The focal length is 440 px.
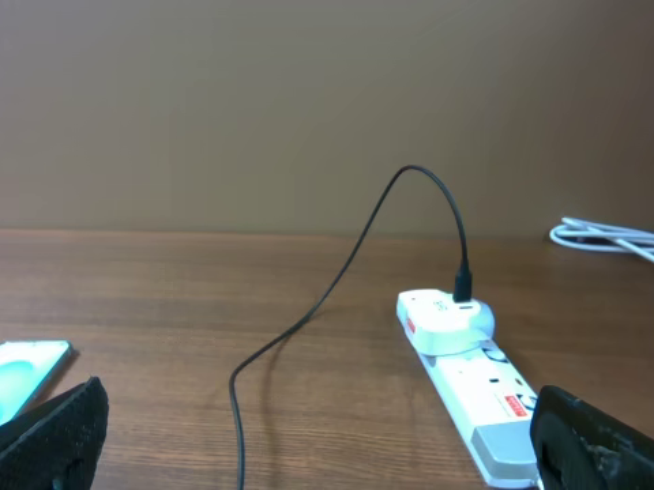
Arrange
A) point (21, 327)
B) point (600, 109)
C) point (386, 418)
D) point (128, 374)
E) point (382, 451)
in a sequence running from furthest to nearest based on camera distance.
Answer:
1. point (600, 109)
2. point (21, 327)
3. point (128, 374)
4. point (386, 418)
5. point (382, 451)

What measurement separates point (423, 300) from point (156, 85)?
43.6 cm

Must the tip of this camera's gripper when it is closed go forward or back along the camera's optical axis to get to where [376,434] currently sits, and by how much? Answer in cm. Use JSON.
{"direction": "forward", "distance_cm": 22.7}

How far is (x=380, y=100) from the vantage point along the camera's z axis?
0.57 meters

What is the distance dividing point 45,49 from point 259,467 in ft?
1.85

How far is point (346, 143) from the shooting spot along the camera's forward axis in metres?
0.59

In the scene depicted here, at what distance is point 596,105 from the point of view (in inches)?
22.29

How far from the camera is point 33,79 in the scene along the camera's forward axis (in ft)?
1.85

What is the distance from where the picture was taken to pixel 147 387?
1.181 feet

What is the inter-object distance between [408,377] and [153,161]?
45.0cm

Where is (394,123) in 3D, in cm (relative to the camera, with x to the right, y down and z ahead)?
(8.8, -16.0, 58.1)

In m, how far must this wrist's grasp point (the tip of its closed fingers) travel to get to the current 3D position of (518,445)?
0.25

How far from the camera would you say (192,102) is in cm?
57.4

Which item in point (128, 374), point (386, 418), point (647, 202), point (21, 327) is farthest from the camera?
point (647, 202)

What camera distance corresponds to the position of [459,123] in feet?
1.90

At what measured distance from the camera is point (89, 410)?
8.7 cm

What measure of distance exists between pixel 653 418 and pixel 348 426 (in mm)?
235

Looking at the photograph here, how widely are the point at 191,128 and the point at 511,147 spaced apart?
16.88 inches

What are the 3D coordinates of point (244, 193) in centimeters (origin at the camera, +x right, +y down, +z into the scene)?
(-11.7, -7.3, 62.8)

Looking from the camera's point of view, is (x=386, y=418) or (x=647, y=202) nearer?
(x=386, y=418)

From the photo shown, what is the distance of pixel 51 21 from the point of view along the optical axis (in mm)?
533

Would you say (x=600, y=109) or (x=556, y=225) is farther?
(x=556, y=225)

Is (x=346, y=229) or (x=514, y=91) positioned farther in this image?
(x=346, y=229)

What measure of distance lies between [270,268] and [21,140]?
39.7 centimetres

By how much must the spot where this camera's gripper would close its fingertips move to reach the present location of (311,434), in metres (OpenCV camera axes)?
(-0.010, 0.103, 0.226)

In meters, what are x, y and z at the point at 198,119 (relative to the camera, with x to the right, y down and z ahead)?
(-0.171, -0.167, 0.583)

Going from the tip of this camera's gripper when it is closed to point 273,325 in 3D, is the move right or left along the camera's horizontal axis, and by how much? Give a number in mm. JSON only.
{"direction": "left", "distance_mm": 52}
